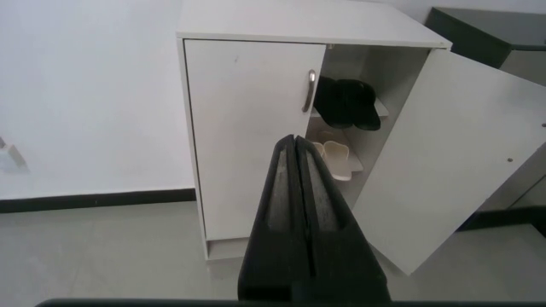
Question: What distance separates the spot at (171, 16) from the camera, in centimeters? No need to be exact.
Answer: 75 cm.

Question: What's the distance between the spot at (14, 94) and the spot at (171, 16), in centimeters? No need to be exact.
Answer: 54 cm.

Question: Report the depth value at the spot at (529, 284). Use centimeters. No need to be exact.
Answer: 119 cm.

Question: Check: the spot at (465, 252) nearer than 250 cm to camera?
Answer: Yes.

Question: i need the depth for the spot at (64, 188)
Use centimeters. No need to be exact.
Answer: 111 cm.

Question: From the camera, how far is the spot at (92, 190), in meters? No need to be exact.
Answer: 1.14 m.

